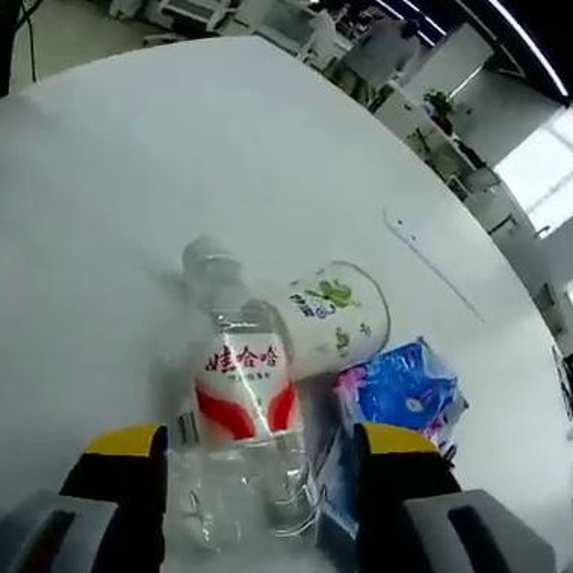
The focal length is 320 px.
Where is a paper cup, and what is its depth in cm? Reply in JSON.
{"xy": [333, 312], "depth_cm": 18.0}
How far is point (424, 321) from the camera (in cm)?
34.7
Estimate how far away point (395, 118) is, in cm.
262.8
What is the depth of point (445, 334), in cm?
36.3
